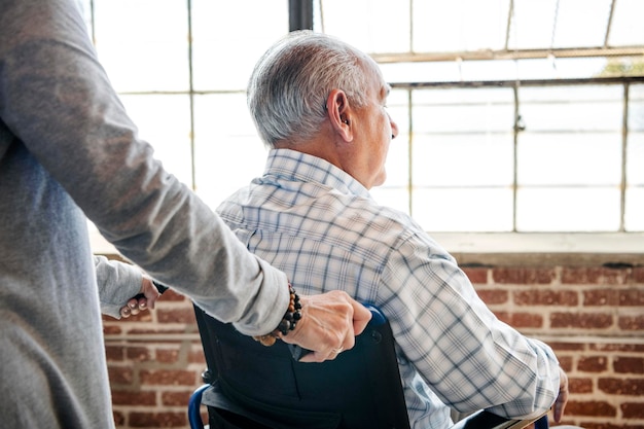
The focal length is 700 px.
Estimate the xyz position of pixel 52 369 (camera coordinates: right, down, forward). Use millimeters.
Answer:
(-325, 188, 841)

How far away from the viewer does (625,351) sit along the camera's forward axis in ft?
9.50

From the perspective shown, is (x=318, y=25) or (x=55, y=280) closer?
(x=55, y=280)

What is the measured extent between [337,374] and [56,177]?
66cm

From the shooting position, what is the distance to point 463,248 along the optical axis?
299 cm

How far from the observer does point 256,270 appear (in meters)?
0.88

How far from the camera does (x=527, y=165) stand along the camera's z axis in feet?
10.4

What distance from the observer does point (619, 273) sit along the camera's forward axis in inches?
114

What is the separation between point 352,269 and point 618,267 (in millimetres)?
1972

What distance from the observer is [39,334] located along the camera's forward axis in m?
0.83

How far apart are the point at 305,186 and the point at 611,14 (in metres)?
2.30

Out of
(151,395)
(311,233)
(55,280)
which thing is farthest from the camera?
(151,395)

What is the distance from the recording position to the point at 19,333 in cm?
81

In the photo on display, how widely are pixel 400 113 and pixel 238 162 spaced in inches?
31.1

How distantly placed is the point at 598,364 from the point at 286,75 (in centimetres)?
210

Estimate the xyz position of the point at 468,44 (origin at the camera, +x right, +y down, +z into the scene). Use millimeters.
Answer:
(676, -783, 3209)

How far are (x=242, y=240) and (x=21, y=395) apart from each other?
72 centimetres

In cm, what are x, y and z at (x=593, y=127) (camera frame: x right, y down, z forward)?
(122, -39, 312)

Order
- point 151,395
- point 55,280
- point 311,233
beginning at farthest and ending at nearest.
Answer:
point 151,395, point 311,233, point 55,280

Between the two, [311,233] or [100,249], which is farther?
[100,249]

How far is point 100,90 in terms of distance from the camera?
783 millimetres

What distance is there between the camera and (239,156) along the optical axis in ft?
10.7

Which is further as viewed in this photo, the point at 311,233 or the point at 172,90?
the point at 172,90
